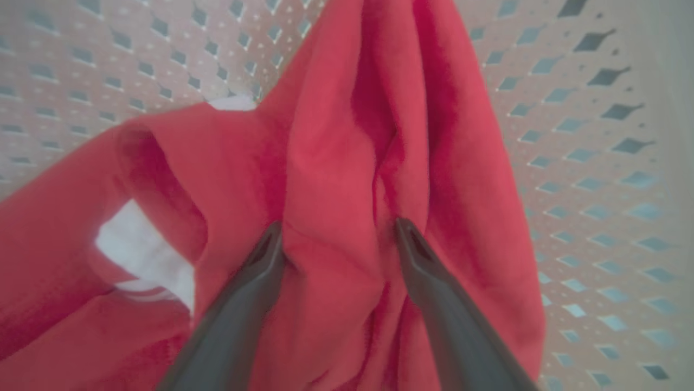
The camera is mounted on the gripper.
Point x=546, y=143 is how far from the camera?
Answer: 4.1 in
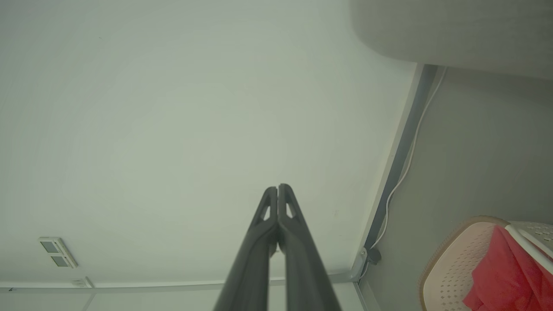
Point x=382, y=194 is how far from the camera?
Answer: 32.6 in
